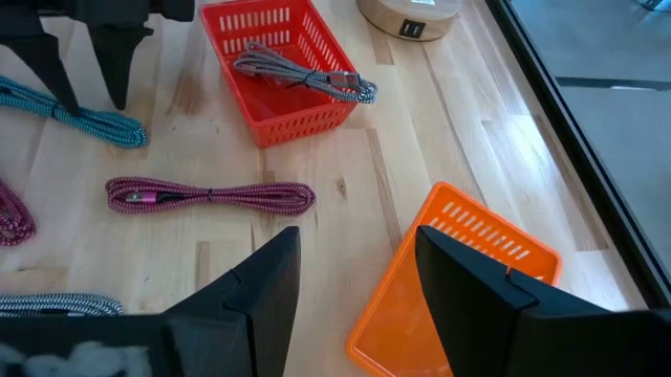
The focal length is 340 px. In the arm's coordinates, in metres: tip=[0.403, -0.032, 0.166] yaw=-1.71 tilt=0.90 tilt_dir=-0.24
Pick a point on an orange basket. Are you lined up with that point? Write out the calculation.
Orange basket: at (405, 315)
Where the gripper would land, going straight down: (317, 328)
Error right in the image ~ 0.071 m
Error up in the image ~ 0.011 m
Image right, in the arm's axes = (cos(yaw), sin(yaw)) = (cos(-1.71), sin(-1.71)) = (-0.139, -0.990)
Image up, in the arm's axes = (-sin(yaw), cos(yaw)) = (0.990, -0.139)
Move = error right * image right + error up * image up = 0.071 * (-0.139, -0.990) + 0.011 * (0.990, -0.139) = (0.001, -0.072) m
Target = tip + move = (0.403, -0.032) + (0.001, -0.072) = (0.404, -0.104) m
Length of the move = sqrt(0.001**2 + (-0.072)**2) = 0.072 m
Lined up (within 0.02 m)? 0.072 >= 0.02, so no
